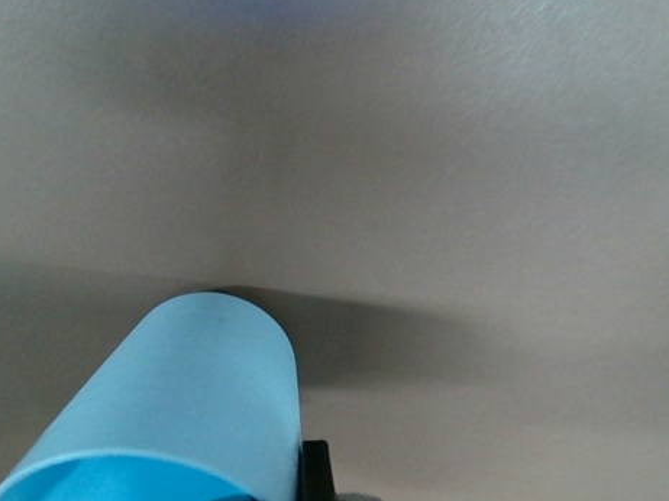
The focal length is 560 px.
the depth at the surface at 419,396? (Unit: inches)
8 in, roughly.
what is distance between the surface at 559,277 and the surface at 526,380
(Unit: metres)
0.04 m or so.
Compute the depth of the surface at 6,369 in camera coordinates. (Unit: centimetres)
Close to 21 cm.
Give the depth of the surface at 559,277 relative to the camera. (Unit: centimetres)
I'd say 19 cm.
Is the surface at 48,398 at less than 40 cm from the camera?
yes
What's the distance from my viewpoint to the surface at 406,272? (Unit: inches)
I'd estimate 7 in.
